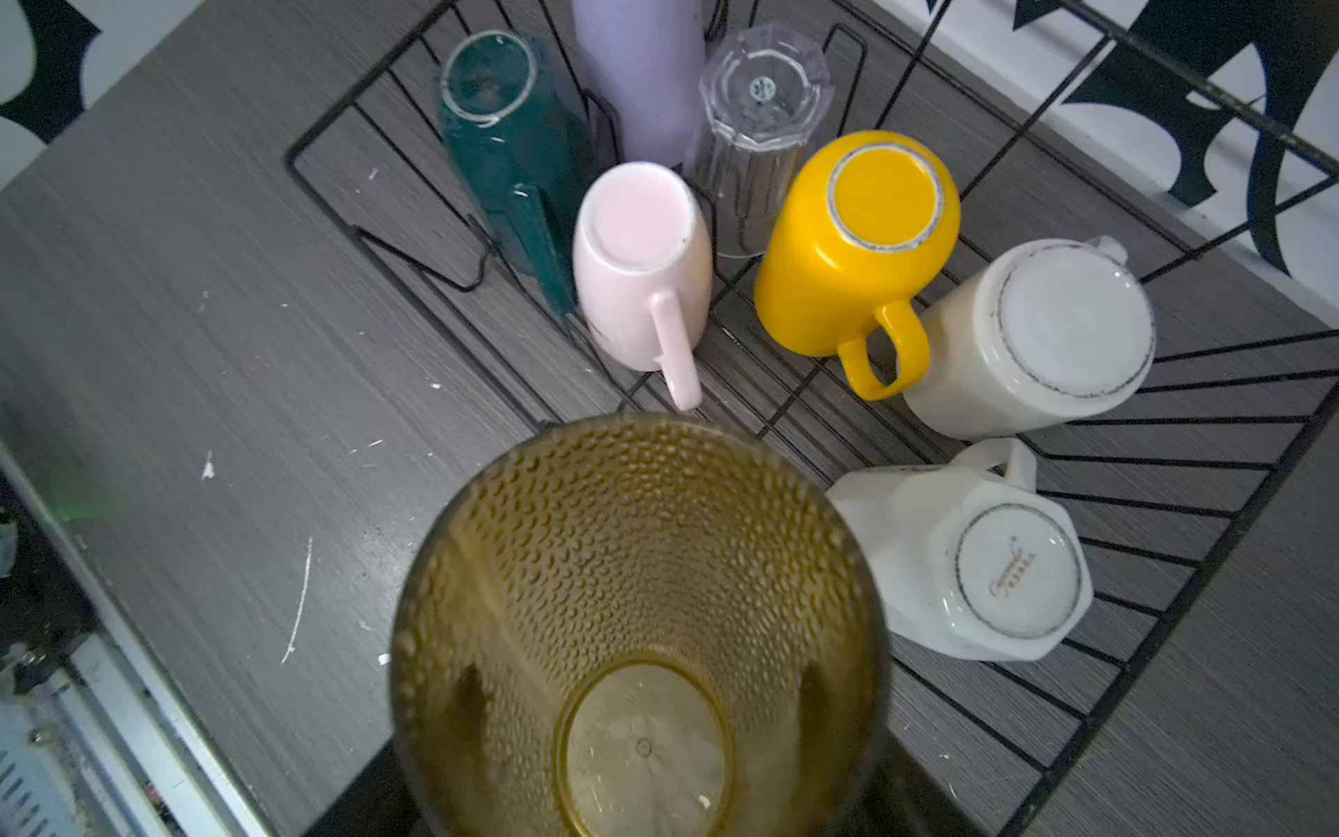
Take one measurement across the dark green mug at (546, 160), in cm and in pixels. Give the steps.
True span ≈ 6.8 cm
Opposite edges: (473, 197), (591, 139)
Apparent span = √((591 - 473)² + (197 - 139)²) = 131 px
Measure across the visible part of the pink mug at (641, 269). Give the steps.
True span ≈ 10.1 cm
Opposite edges: (633, 368), (651, 162)
Apparent span = √((651 - 633)² + (368 - 162)²) = 207 px
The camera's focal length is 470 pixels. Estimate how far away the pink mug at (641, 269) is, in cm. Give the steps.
Depth = focal length × true span / apparent span = 470 × 10.1 / 207 = 22.9 cm
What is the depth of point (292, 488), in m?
0.340
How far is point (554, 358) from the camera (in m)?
0.342
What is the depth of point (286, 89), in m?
0.397
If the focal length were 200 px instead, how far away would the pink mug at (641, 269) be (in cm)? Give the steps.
Depth = focal length × true span / apparent span = 200 × 10.1 / 207 = 9.8 cm
